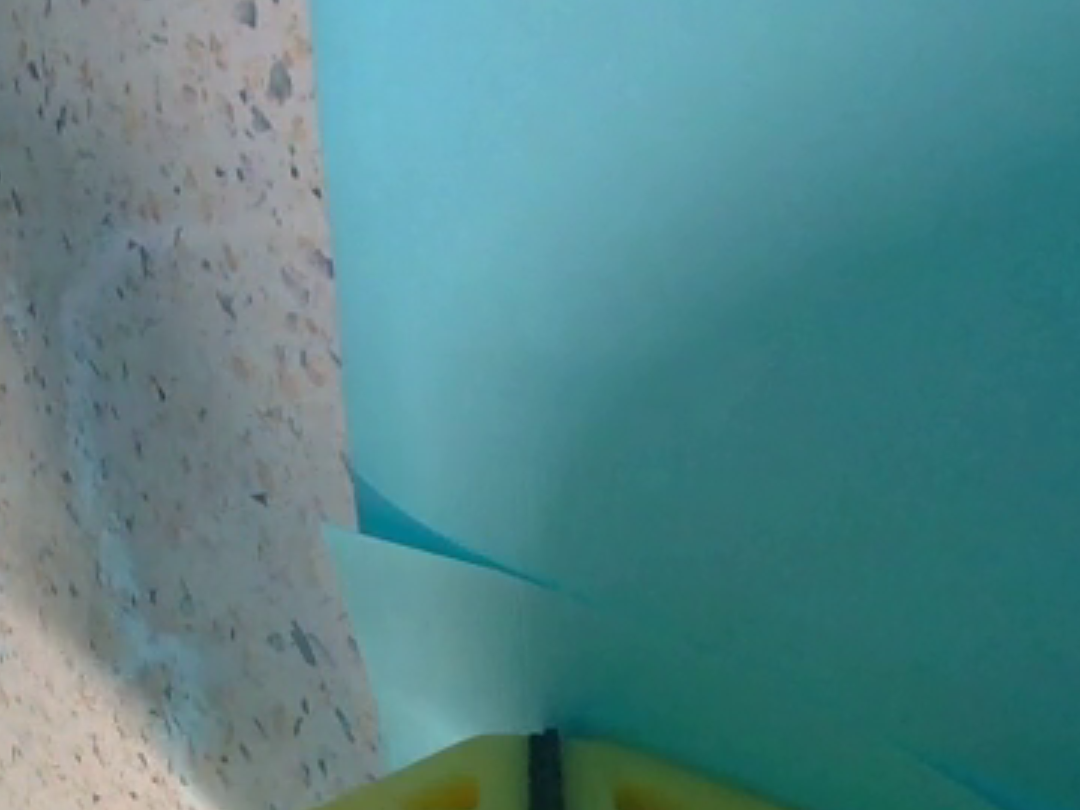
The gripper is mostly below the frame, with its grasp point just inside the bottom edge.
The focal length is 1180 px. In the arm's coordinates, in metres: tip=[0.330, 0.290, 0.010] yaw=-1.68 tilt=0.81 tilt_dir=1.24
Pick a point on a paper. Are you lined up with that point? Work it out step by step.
Paper: at (919, 232)
Going straight down, the gripper lands at: (574, 783)
Error right in the image ≈ 0.027 m
Error up in the image ≈ 0.049 m
Image right, in the arm's axes = (cos(yaw), sin(yaw)) = (cos(-1.68), sin(-1.68)) = (-0.109, -0.994)
Image up, in the arm's axes = (-sin(yaw), cos(yaw)) = (0.994, -0.109)
Move = error right * image right + error up * image up = 0.027 * (-0.109, -0.994) + 0.049 * (0.994, -0.109) = (0.046, -0.032) m
New position = tip + move = (0.330, 0.290) + (0.046, -0.032) = (0.376, 0.258) m
Distance to move = sqrt(0.046^2 + (-0.032)^2) = 0.056 m
Lined up (within 0.02 m)? 0.056 >= 0.02, so no
